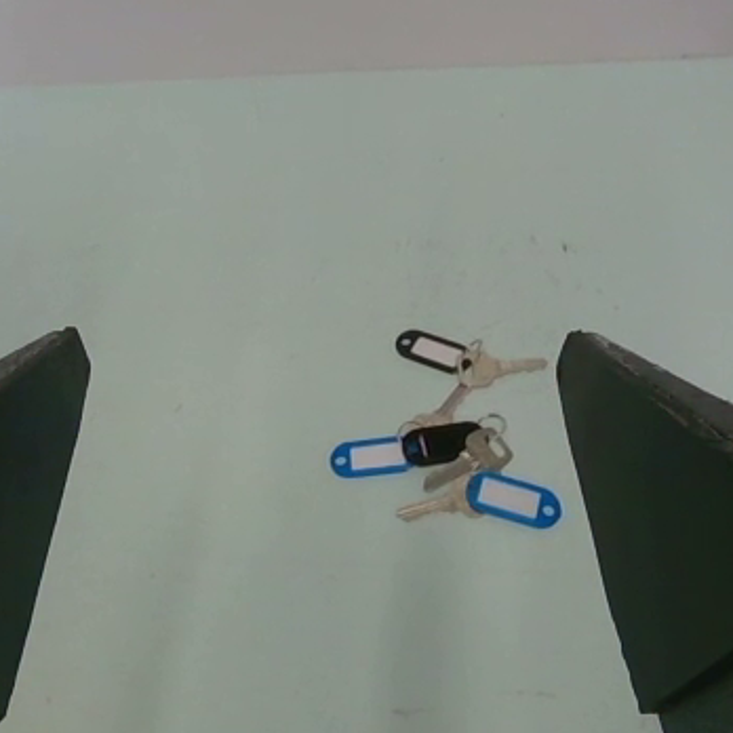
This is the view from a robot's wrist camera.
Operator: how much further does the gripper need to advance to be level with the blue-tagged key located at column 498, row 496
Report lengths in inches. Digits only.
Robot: 3.7
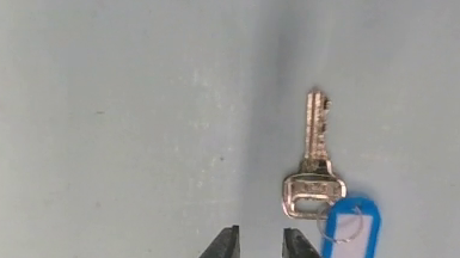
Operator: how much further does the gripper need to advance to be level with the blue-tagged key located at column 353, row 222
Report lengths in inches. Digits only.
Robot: 1.2
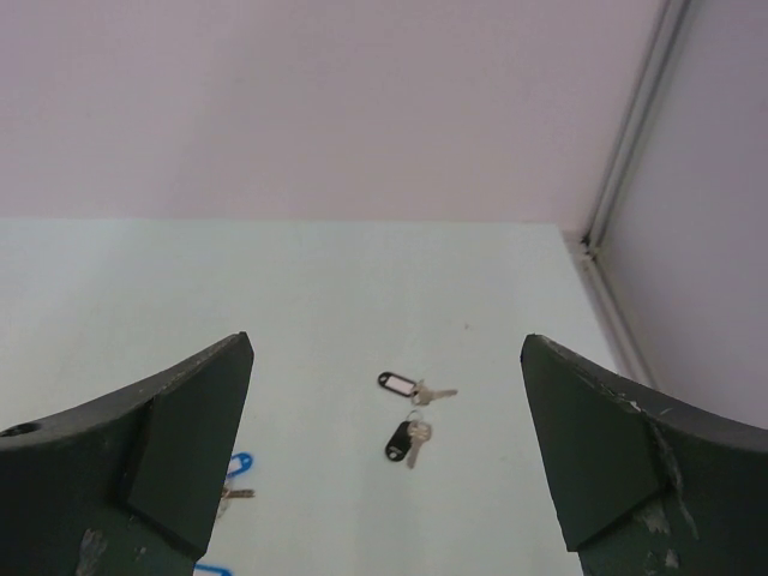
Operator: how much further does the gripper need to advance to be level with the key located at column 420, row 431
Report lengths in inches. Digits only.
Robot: 4.5
